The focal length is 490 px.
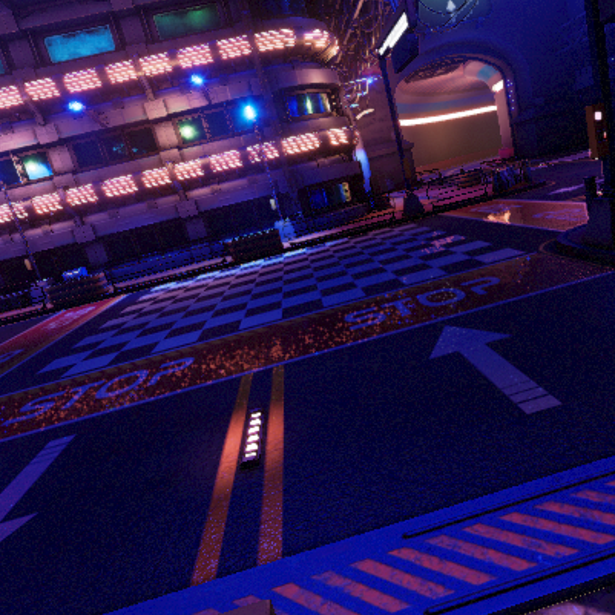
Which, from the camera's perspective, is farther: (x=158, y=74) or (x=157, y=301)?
(x=158, y=74)

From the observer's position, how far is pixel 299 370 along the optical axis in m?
7.11

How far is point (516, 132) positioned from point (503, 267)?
47.2 m

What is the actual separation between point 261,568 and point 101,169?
24.3 metres

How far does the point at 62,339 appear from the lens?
1471 centimetres

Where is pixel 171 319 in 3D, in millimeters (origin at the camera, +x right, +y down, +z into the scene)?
(-3513, 312, 13373)

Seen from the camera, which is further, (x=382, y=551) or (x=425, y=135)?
(x=425, y=135)

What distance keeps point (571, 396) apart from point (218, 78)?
23.3 metres

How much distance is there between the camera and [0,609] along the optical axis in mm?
3992

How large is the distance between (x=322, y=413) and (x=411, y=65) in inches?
1905

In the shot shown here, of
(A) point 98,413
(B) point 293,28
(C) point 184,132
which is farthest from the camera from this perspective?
(C) point 184,132

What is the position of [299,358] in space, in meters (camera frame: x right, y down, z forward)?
(-0.08, 0.77, 7.63)

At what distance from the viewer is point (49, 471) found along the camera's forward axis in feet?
20.3

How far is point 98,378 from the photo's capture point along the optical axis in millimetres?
9652

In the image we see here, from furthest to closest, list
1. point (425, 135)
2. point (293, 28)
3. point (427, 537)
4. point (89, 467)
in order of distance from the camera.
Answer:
point (425, 135)
point (293, 28)
point (89, 467)
point (427, 537)

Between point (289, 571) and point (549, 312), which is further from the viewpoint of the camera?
point (549, 312)

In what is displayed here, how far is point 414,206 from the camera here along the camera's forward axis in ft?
70.3

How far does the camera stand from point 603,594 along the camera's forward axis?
8.33ft

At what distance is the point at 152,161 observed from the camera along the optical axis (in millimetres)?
24296

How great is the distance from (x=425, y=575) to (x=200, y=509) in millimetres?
2253

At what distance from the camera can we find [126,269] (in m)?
25.4

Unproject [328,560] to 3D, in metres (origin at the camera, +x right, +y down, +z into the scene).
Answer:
(0.16, 1.69, 3.31)

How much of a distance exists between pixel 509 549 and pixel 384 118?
4630 cm
